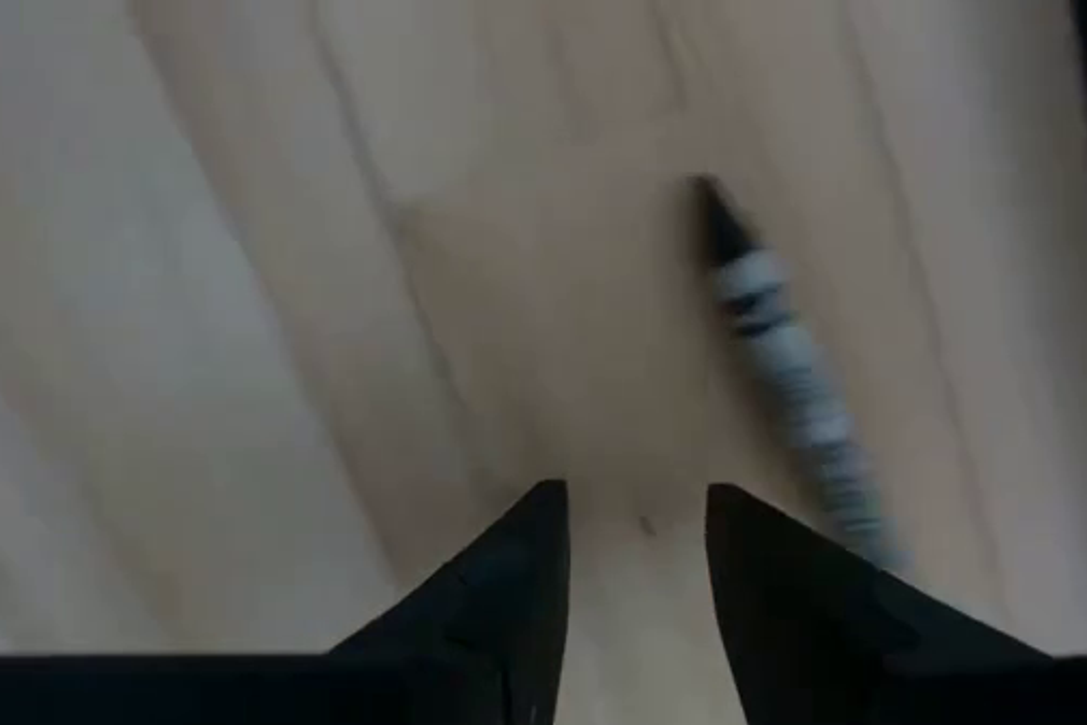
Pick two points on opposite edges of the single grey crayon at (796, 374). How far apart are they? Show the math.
Real size ≈ 1.2 cm
Opposite edges: (756, 393), (825, 362)
Size in the image = sqrt((825 - 756)^2 + (393 - 362)^2) = 76 px
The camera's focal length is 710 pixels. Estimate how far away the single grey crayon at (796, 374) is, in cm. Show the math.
Distance from the camera = focal length * real size / size in the image = 710 * 1.2 / 76 = 11.2 cm
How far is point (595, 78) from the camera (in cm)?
10.2
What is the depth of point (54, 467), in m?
0.10
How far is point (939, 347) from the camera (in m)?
0.11
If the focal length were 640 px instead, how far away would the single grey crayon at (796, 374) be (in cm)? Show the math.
Distance from the camera = focal length * real size / size in the image = 640 * 1.2 / 76 = 10.1 cm
